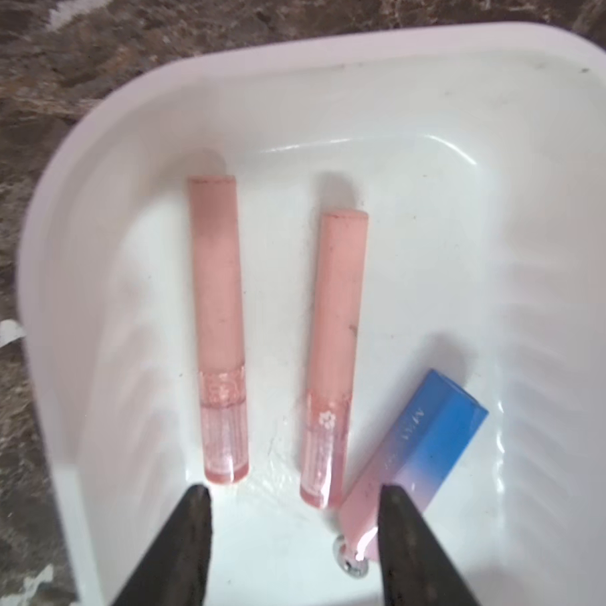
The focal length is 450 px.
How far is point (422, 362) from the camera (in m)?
0.18
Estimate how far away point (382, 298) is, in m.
0.18
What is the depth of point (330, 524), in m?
0.19
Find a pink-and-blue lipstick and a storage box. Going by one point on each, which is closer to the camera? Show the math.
Pink-and-blue lipstick: at (426, 438), depth: about 16.6 cm
Storage box: at (363, 45), depth: about 10.0 cm
Comparison: 10.0 < 16.6
Answer: storage box
